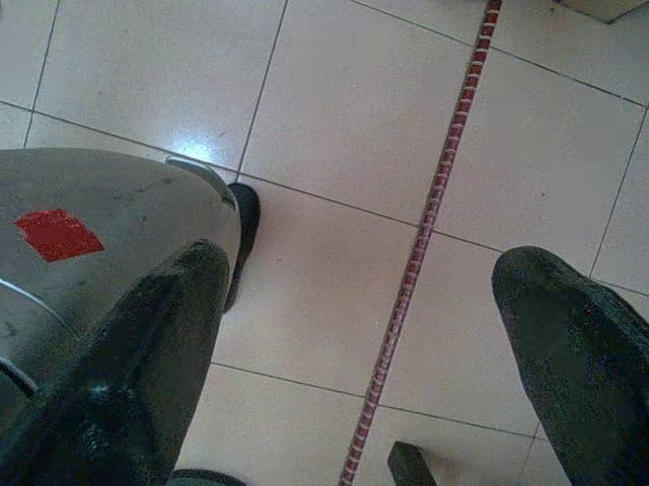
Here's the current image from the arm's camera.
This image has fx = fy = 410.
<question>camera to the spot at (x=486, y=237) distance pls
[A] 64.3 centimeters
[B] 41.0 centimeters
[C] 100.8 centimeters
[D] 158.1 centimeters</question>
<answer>[A]</answer>
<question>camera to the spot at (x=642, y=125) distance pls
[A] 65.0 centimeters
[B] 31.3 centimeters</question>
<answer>[A]</answer>
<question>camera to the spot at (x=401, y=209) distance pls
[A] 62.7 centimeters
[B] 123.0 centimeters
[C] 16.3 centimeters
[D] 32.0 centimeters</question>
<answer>[A]</answer>
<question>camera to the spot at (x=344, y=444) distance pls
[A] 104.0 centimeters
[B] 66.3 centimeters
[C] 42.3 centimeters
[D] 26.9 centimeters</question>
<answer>[B]</answer>
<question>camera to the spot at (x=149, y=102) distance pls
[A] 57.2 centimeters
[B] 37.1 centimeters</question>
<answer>[A]</answer>
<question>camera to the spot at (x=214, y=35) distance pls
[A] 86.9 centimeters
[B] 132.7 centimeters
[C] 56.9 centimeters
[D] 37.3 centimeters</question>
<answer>[C]</answer>
